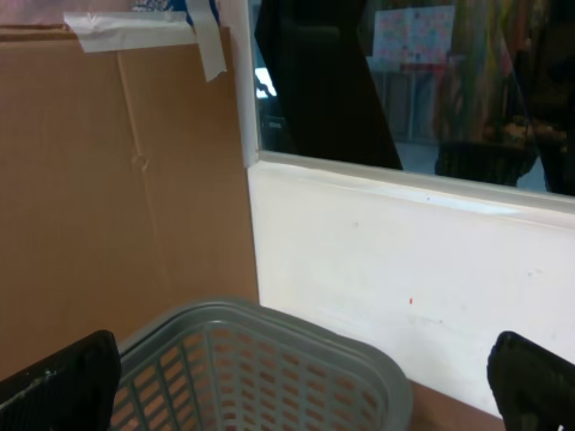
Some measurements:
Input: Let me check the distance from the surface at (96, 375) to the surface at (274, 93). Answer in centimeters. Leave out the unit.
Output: 70.5
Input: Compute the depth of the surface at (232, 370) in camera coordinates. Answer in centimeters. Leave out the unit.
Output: 51.3
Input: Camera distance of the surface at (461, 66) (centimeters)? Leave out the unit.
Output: 53.3
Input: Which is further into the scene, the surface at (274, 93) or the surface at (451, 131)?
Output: surface at (274, 93)
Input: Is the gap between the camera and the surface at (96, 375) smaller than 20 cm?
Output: yes
